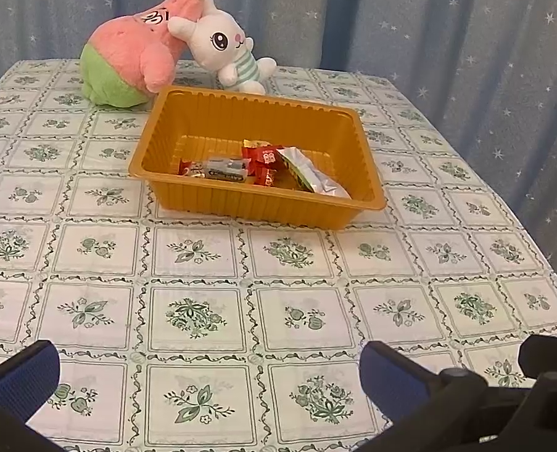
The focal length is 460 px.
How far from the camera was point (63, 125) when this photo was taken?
607mm

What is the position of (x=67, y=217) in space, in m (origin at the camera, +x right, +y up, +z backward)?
(-0.230, 0.010, -0.468)

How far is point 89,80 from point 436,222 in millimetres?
537

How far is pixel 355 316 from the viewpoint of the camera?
17.10 inches

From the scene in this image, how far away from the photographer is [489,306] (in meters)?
0.475

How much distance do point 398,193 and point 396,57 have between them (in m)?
0.499

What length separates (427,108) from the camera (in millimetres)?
1071

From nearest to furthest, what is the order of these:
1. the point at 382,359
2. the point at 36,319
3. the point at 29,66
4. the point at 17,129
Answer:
1. the point at 382,359
2. the point at 36,319
3. the point at 17,129
4. the point at 29,66

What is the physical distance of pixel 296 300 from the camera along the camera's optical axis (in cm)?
44.0

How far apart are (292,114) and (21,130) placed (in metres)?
0.389

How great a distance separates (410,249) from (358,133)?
16.4cm

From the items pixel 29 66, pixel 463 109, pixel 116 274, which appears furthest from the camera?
pixel 463 109

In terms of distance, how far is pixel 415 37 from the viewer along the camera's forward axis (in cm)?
93.3

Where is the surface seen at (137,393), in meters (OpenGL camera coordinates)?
(-0.108, -0.132, -0.333)

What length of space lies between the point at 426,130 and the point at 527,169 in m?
0.481

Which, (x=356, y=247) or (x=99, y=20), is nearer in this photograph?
(x=356, y=247)

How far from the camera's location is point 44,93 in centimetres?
67.9

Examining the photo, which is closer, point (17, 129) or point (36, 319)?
point (36, 319)

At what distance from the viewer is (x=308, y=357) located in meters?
0.391

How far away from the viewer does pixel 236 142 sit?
630 millimetres

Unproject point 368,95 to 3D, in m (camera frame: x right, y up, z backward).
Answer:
(0.178, 0.250, -0.856)

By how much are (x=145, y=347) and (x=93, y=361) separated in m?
0.046

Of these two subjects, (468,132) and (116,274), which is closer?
(116,274)
